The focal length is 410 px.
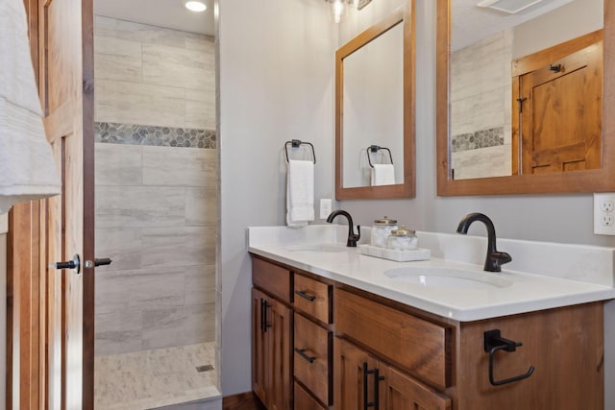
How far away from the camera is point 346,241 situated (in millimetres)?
2322

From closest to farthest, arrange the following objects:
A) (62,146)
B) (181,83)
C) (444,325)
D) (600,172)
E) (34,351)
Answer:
(444,325), (600,172), (62,146), (34,351), (181,83)

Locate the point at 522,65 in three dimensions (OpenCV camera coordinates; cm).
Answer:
(72, -47, 138)

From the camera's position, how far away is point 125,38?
286 cm

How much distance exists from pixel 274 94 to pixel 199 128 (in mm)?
1004

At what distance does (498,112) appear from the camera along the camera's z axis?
1461 mm

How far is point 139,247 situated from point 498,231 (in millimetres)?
2359

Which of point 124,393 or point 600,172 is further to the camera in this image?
point 124,393

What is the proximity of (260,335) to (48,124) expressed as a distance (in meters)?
1.33

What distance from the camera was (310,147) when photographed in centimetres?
241

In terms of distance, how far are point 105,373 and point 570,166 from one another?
106 inches

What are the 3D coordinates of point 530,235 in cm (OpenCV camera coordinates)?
(74, 10, 137)

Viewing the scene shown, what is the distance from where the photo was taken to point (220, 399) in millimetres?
2123

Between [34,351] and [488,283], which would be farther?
[34,351]

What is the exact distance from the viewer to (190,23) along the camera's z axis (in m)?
2.91

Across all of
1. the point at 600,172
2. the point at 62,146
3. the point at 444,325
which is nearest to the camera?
the point at 444,325

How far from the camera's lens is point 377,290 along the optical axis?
1.17m

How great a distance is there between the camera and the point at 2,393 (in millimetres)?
1455

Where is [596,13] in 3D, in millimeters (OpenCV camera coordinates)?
(838, -555, 1194)

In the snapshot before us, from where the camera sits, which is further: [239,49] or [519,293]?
[239,49]

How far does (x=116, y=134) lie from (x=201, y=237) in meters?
0.93

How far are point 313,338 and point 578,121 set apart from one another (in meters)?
1.14

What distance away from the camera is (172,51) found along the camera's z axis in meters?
3.00
